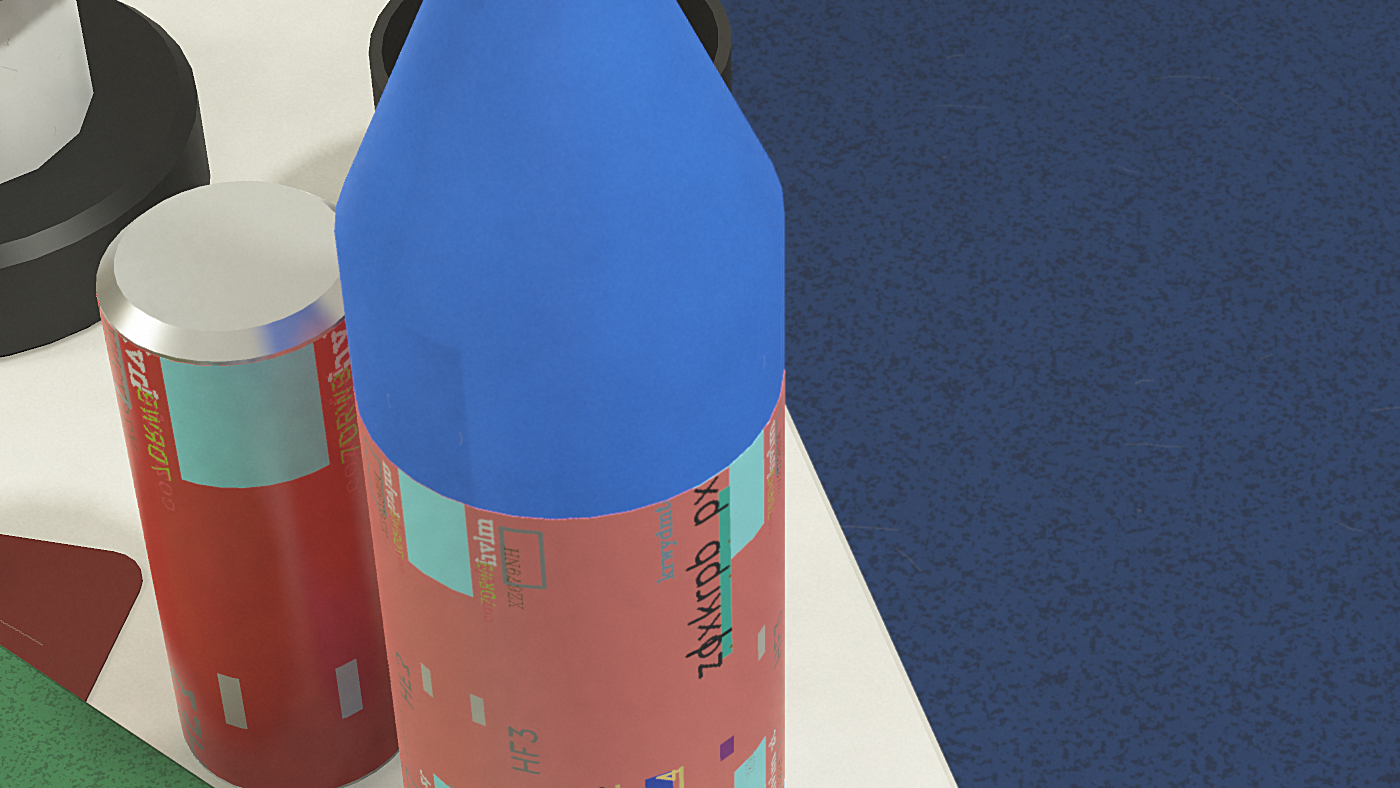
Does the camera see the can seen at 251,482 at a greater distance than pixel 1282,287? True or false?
False.
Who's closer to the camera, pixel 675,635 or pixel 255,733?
Pixel 675,635.
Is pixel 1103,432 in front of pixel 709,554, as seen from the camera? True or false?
False.
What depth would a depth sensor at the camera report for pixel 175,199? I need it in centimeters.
61.6 cm.
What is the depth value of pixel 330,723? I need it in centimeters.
65.9 cm.
